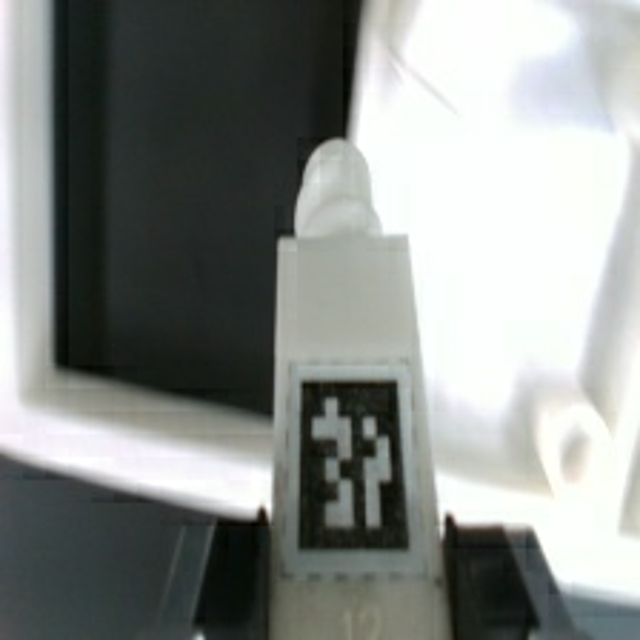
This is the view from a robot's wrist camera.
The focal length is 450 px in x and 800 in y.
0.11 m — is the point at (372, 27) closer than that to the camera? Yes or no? No
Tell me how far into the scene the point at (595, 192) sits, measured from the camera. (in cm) 23.7 cm
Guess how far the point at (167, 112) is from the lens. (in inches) 9.6 in
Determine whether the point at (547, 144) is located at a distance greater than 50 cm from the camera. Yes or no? No
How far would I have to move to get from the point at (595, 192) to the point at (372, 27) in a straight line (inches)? 5.0 in
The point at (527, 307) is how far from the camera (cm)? 24.9 cm
